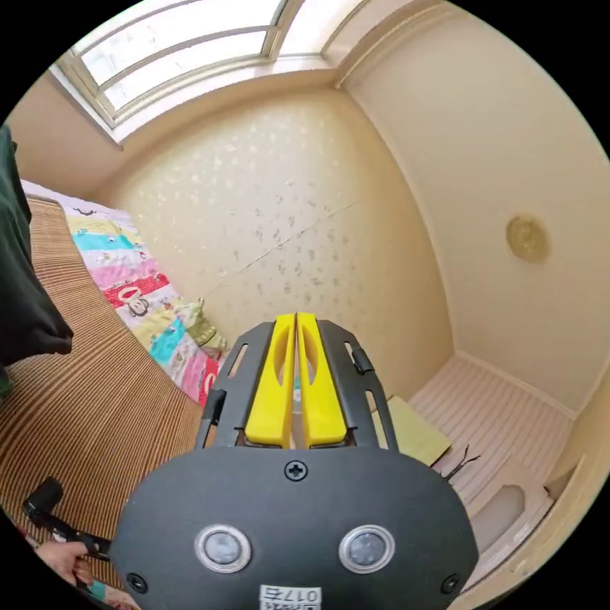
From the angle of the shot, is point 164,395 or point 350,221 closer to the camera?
point 164,395

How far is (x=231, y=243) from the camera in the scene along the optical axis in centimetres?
148.9

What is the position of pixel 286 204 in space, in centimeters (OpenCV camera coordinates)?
(-15.2, -85.8, 156.2)

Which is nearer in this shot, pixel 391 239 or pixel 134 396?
pixel 134 396

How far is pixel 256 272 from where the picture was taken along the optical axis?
62.95 inches

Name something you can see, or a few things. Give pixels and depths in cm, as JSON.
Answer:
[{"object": "patchwork quilt", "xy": [147, 313], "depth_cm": 84.3}]

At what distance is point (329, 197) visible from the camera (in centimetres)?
165.8

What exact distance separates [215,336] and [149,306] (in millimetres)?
581

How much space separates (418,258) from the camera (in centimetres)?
211.0

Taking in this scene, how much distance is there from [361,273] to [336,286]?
0.304m

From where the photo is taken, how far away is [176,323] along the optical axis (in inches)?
43.52

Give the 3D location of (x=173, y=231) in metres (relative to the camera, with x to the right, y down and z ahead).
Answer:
(-1.043, -0.607, 1.316)

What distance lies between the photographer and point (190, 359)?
39.94 inches

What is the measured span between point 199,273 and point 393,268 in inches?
74.75

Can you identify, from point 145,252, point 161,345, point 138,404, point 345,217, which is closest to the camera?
point 138,404

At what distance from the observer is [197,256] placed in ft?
4.665

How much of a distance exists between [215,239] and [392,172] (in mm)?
1976

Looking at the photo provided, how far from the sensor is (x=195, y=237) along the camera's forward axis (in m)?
1.388
